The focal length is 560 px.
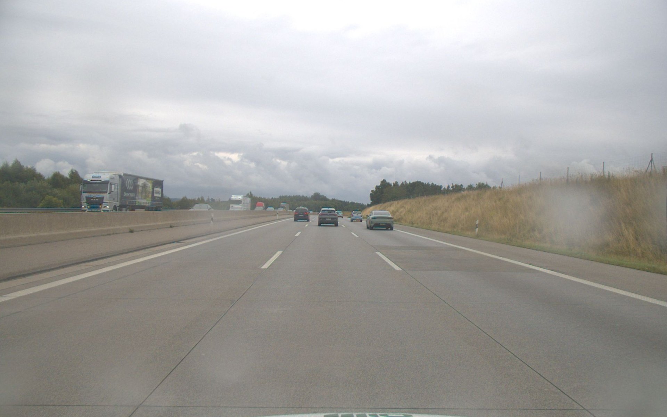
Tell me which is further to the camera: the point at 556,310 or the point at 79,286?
the point at 79,286

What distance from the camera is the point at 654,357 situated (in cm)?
600

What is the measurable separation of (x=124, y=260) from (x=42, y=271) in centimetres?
289

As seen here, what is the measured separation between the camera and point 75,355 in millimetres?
5756

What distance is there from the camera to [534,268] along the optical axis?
1512 cm

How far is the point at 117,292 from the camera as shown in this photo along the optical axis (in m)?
9.96

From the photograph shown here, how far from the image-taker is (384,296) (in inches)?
389

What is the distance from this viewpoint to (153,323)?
740cm

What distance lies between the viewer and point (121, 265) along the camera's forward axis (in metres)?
14.4

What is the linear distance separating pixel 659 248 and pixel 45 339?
69.0ft

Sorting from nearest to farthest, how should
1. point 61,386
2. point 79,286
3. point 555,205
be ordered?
point 61,386, point 79,286, point 555,205

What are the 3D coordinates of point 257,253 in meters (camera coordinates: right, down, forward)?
(-2.73, 1.54, 18.84)

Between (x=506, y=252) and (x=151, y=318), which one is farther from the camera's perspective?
(x=506, y=252)

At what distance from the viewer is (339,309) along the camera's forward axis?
28.8 feet

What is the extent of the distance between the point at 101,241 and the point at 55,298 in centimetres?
1159

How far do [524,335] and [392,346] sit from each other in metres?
1.83

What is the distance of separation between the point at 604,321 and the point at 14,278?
11147 millimetres

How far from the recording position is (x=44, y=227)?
57.1ft

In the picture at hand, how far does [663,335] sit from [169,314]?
6564 millimetres

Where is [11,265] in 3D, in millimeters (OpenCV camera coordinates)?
(-7564, 1330, 12961)

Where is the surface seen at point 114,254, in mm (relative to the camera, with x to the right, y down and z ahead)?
(-7005, 1460, 17541)

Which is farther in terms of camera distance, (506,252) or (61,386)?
(506,252)

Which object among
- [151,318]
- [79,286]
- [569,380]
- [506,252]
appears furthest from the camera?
[506,252]
